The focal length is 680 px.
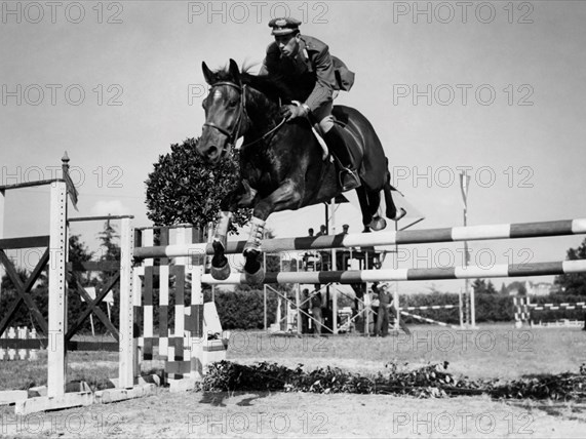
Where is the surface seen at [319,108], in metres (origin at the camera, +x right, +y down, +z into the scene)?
(0.21, -0.89, 5.40)

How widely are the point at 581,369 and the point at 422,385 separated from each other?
1.38 m

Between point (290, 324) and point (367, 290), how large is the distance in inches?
110

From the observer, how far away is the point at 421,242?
5.05 meters

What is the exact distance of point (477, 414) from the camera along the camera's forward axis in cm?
481

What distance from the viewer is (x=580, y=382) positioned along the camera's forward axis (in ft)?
18.6

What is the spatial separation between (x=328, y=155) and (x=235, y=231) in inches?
337

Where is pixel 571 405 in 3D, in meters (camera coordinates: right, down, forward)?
(2.06, 1.38, 5.05)

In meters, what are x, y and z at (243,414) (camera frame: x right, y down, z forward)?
(-0.38, 1.50, 5.19)

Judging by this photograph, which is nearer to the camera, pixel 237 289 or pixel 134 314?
pixel 134 314

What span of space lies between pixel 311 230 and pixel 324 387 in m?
8.83

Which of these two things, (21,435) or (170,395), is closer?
(21,435)

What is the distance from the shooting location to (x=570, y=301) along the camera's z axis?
3582 centimetres

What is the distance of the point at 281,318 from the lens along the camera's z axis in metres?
25.1

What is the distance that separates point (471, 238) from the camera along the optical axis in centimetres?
484

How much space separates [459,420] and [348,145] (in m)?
2.46

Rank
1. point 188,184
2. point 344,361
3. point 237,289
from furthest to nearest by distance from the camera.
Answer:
1. point 237,289
2. point 188,184
3. point 344,361

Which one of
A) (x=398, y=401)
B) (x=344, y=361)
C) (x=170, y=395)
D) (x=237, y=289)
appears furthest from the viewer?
(x=237, y=289)

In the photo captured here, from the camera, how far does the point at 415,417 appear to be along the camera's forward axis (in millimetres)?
4768

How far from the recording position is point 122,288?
666 cm

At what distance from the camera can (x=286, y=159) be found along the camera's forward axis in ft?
17.2

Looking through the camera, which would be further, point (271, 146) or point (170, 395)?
point (170, 395)

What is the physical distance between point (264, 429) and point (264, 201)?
1615mm
